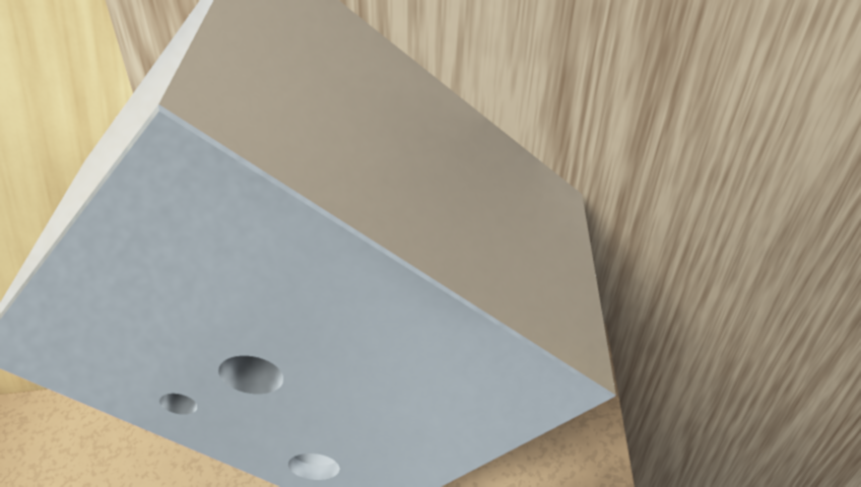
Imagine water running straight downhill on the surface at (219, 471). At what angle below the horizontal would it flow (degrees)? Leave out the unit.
90
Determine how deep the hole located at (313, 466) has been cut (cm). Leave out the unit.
0.3
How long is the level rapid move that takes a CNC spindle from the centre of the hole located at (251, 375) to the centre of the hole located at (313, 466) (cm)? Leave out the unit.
3.3
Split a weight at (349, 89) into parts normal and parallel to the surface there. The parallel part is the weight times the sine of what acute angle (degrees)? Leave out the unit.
90
